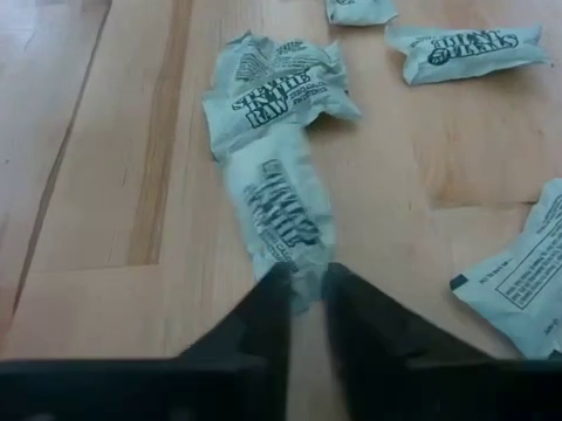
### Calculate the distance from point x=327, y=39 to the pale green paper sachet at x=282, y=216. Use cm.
About 9.5 centimetres.

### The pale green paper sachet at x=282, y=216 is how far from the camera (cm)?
About 11.6 centimetres.

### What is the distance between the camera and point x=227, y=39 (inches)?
About 6.8 inches.

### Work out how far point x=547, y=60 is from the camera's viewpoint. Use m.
About 0.138 metres.

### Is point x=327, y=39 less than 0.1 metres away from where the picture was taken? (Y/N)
N.

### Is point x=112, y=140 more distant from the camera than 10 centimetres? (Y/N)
Y.

